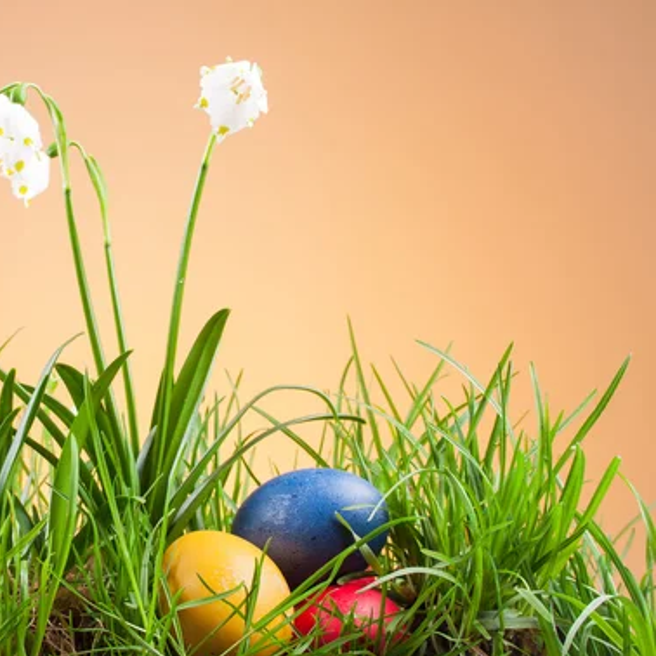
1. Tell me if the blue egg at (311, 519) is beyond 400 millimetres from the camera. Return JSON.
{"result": true}
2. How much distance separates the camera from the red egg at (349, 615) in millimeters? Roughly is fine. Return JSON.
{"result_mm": 628}
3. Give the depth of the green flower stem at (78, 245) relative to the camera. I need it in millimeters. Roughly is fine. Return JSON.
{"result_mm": 691}
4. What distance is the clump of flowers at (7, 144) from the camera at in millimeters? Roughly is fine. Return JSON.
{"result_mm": 659}
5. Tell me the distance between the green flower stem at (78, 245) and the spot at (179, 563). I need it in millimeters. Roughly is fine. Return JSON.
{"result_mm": 127}
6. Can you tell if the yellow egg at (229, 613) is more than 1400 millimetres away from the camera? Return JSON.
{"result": false}
